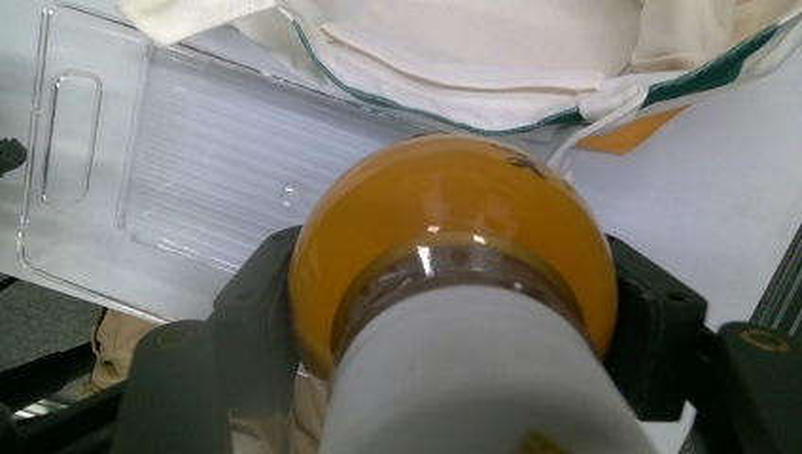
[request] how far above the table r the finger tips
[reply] The drop is 0.178 m.
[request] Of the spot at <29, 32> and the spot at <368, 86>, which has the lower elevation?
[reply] The spot at <29, 32> is lower.
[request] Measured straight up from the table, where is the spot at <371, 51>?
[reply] It's 0.053 m up.
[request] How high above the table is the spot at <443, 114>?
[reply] It's 0.097 m up.
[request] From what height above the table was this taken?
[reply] It's 0.285 m up.
